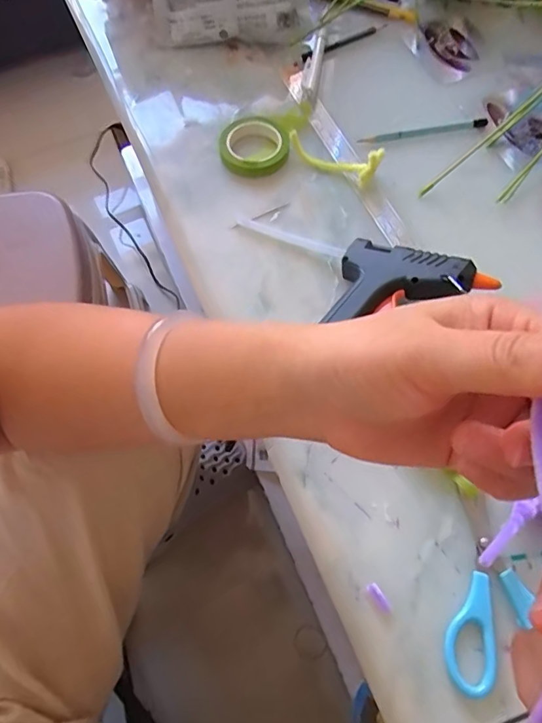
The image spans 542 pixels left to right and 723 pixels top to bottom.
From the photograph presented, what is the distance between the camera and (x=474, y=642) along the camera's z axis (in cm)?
28.4

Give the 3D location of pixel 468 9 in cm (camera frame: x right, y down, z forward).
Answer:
(21.5, -38.4, 53.2)

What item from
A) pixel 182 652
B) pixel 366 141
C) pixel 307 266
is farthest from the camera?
pixel 182 652

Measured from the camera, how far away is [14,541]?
0.334 m

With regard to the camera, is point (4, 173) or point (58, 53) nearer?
point (4, 173)

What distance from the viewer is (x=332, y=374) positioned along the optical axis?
185mm

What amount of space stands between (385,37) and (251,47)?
0.143 meters

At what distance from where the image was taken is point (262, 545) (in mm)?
1105

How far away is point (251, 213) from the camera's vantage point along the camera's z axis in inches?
16.66

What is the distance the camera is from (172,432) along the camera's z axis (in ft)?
0.804

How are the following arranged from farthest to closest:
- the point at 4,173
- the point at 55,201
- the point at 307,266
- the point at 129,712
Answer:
the point at 4,173, the point at 55,201, the point at 129,712, the point at 307,266

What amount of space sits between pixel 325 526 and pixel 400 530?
0.049 m

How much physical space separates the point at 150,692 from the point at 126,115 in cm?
72.3

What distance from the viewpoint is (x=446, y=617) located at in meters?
0.295

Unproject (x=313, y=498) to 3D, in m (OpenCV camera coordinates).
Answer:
(0.028, 0.091, 0.323)

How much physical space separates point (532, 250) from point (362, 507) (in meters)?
0.265

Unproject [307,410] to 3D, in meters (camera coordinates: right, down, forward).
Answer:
(0.016, 0.021, 0.207)

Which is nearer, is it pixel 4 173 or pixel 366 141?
pixel 366 141

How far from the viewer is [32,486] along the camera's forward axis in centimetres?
32.9

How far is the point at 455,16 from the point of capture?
536 millimetres

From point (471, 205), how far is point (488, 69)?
19.1cm

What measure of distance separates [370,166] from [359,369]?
30.3 cm

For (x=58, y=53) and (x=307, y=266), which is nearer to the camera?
(x=307, y=266)
